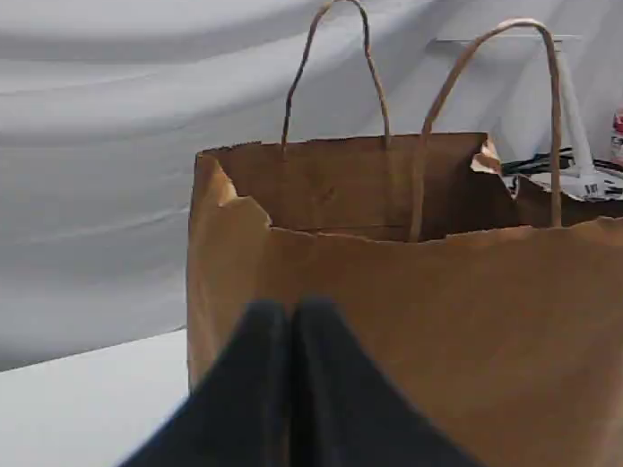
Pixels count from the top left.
Tell me the distance between the point at (499, 9) and the point at (116, 119). (in m) Round it.
~0.9 metres
Depth reading at the point at (310, 84)? (in m) Round it.
That's 1.4 metres.
Please report the distance between the lens and the point at (171, 107). (in m) Round it.
About 1.3 metres.
